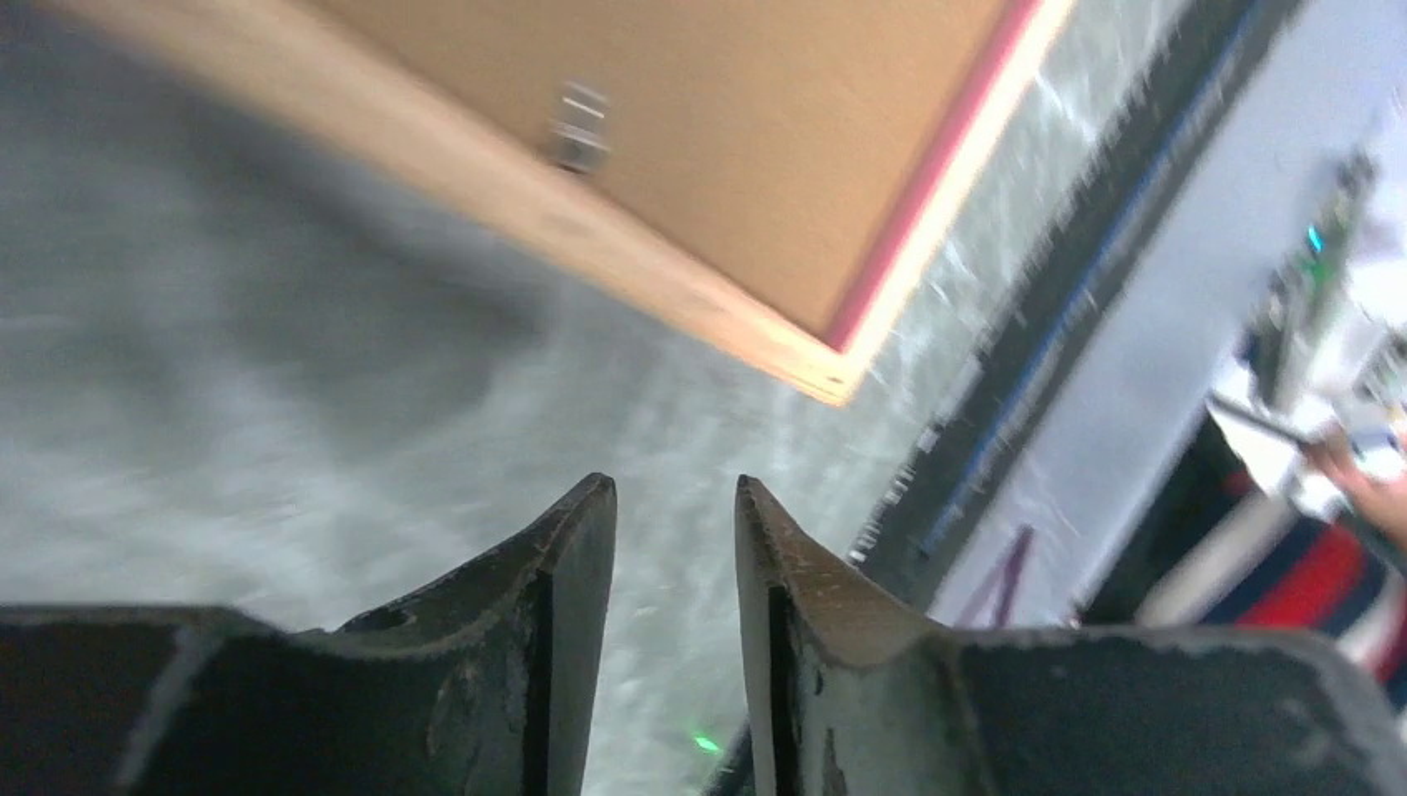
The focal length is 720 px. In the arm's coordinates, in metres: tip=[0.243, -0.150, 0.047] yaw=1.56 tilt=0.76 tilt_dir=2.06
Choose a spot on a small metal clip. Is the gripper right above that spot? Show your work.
Small metal clip: at (579, 128)
Spot straight below the gripper: (559, 397)
Gap right in the picture ≈ 0.004 m
Gap up in the picture ≈ 0.066 m
Picture right, in the arm's axes = (cos(yaw), sin(yaw)) = (cos(1.56), sin(1.56)) = (0.011, 1.000)
Picture up, in the arm's axes = (-sin(yaw), cos(yaw)) = (-1.000, 0.011)
Move = gap right · picture right + gap up · picture up = 0.004 · (0.011, 1.000) + 0.066 · (-1.000, 0.011) = (-0.066, 0.005) m
Target = tip + move = (0.243, -0.150) + (-0.066, 0.005) = (0.177, -0.145) m
Length of the move = √((-0.066)² + 0.005²) = 0.066 m
Lined up (within 0.02 m)? 0.066 ≥ 0.02, so no
